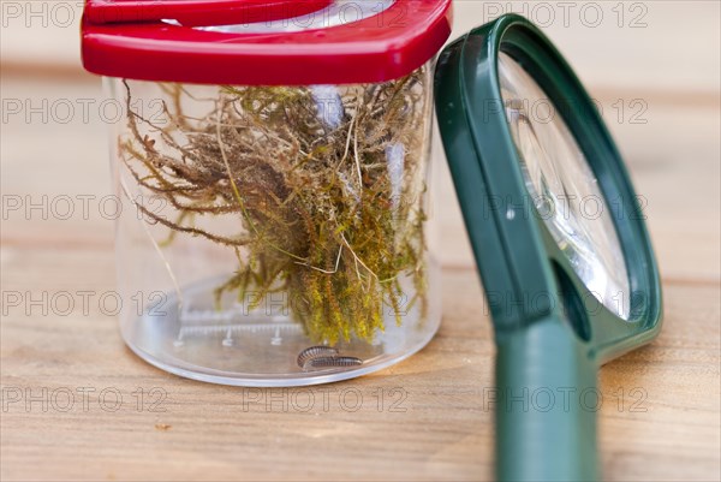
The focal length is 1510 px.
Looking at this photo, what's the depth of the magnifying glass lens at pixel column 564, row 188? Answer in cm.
Roughly 31.1cm.
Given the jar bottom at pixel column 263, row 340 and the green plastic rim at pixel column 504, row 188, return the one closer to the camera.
The green plastic rim is in front.
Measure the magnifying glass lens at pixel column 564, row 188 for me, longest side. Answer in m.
It comes to about 0.060m.
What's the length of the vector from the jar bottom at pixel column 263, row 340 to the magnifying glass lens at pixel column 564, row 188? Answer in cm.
Best guess: 6.9cm.
